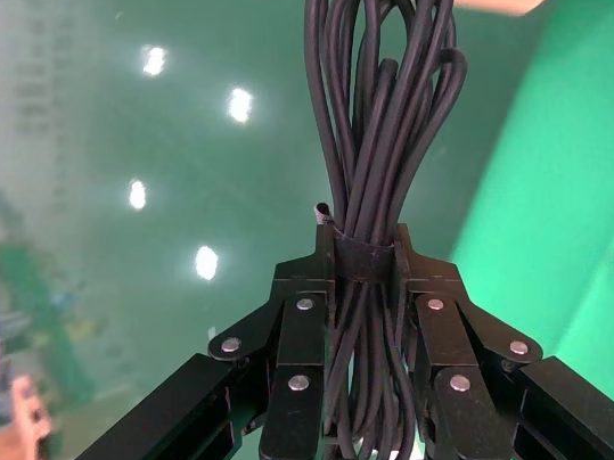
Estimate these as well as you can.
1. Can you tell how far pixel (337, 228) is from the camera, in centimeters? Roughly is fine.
16
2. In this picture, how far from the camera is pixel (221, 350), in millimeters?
107
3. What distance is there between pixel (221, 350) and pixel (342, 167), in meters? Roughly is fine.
0.07
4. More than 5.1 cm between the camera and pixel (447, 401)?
yes
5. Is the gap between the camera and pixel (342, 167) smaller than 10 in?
yes
